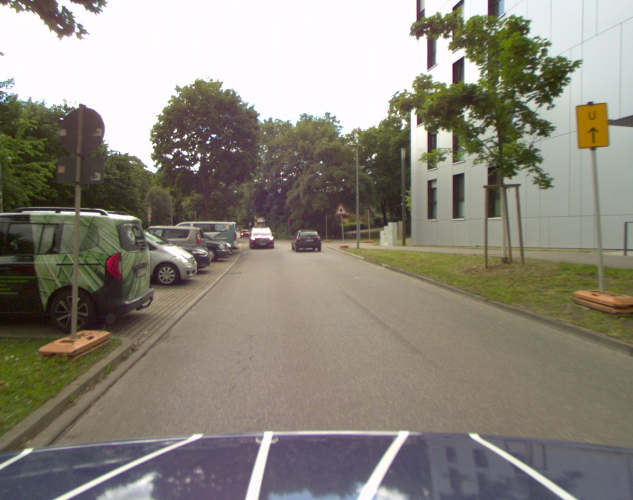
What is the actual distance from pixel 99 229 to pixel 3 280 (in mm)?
1441

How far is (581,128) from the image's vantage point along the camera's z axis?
5.78 m

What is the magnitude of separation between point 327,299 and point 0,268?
5805 millimetres

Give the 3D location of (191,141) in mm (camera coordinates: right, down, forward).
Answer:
(-9051, -7652, 27079)

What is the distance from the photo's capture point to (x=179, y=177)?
2781 cm

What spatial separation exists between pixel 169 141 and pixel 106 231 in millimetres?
22672

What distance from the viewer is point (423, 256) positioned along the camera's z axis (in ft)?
48.3

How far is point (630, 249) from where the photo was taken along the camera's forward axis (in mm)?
12717

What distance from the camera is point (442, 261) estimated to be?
12.9 m

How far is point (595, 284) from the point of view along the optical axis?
302 inches

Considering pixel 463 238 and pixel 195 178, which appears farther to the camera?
pixel 195 178

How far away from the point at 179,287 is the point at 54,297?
225 inches

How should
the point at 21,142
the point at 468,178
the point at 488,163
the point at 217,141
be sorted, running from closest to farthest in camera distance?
the point at 488,163
the point at 21,142
the point at 468,178
the point at 217,141

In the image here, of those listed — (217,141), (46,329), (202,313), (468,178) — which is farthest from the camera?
(217,141)

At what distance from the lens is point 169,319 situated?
7158mm

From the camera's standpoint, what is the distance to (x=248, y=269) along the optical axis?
15.9 m

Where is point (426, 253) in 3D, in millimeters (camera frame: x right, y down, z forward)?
(3876, 109, 15431)

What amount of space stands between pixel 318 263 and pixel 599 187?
373 inches

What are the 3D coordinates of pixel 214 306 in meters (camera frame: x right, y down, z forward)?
(-2.29, 1.23, 8.61)

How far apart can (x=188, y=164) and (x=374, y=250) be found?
14.0 metres

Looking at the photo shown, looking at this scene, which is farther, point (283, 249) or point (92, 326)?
point (283, 249)

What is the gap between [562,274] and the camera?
876 centimetres

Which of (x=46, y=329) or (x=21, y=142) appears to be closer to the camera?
(x=46, y=329)
